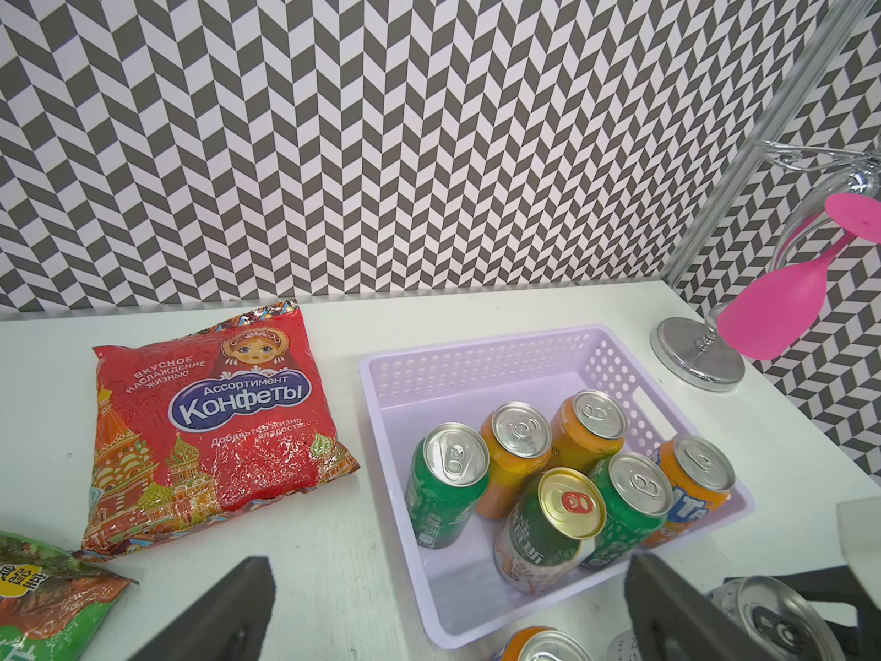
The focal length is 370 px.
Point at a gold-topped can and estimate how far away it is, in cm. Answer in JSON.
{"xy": [558, 521], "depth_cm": 28.4}
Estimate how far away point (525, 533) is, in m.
0.301
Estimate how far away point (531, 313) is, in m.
0.647
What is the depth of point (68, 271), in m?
0.452
